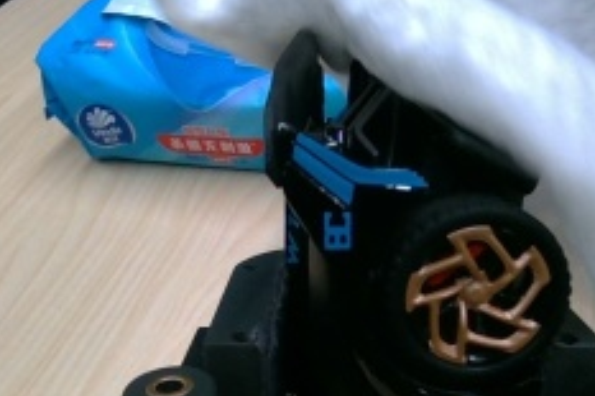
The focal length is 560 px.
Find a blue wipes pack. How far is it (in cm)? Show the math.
Location: (154, 98)
Opposite edges: (61, 27), (257, 170)
Apparent span = √((257 - 61)² + (170 - 27)²) = 243 px
Real span ≈ 13.4 cm
Distance from the camera = focal length · real span / apparent span = 560 · 13.4 / 243 = 30.9 cm
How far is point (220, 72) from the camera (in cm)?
28.6
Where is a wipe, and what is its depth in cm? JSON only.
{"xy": [506, 47], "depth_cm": 7.2}
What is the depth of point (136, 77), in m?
0.289
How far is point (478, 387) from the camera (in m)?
0.071
